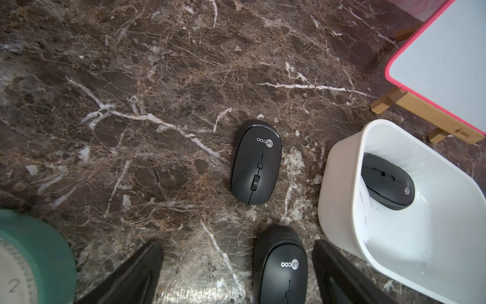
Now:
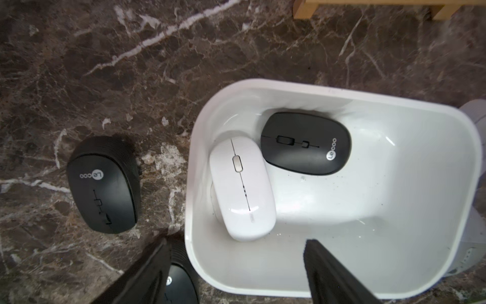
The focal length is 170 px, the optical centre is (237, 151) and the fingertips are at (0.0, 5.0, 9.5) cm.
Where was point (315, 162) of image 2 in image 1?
[397, 192]
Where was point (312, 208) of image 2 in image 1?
[383, 237]
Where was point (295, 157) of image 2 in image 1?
[384, 185]
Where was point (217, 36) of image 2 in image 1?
[334, 101]
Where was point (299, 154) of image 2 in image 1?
[386, 184]
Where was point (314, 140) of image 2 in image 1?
[397, 177]
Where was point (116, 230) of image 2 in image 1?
[251, 201]
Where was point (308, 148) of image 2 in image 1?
[394, 181]
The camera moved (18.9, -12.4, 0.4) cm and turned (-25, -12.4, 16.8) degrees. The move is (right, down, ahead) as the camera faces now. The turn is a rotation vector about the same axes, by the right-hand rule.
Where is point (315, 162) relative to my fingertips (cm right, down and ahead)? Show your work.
Match in image 1: (397, 192)
Lens distortion: small
Without the rotation = (397, 192) rotated by (25, 12.4, -16.8) degrees = (495, 45)
Parallax in x = 495 - 315 = 180 px
Pixels from centre = 495 - 237 = 258 px
Depth = (focal length * move right - pixels from centre * move ahead) / parallax = (170 * 18.9 - 258 * 0.4) / 180 = (3213 - 103.2) / 180 = 3109.8 / 180 = 17.3 cm
Right of the camera = (x - centre x) * depth / focal length = (315 - 237) * 17.3 / 170 = 7.9 cm
Down from the camera = (y - centre y) * depth / focal length = (162 - 151) * 17.3 / 170 = 1.1 cm
From the fingertips = (right, down, depth) - fingertips = (7.9, 1.1, 17.3) - (0.0, 5.0, 9.5) = (7.9, -3.9, 7.8) cm
If I closed now, would that point be between the fingertips? no
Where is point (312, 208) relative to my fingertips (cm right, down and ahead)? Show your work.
Match in image 1: (383, 237)
Lens distortion: small
Without the rotation = (383, 237) rotated by (25, 12.4, -16.8) degrees = (459, 110)
Parallax in x = 459 - 312 = 147 px
Pixels from centre = 459 - 237 = 222 px
Depth = (focal length * move right - pixels from centre * move ahead) / parallax = (170 * 18.9 - 222 * 0.4) / 147 = (3213 - 88.8) / 147 = 3124.2 / 147 = 21.3 cm
Right of the camera: about 9.4 cm
Down from the camera: about 6.6 cm
From the fingertips = (right, down, depth) - fingertips = (9.4, 6.6, 21.3) - (0.0, 5.0, 9.5) = (9.4, 1.6, 11.8) cm
If I closed now, would that point be between the fingertips? no
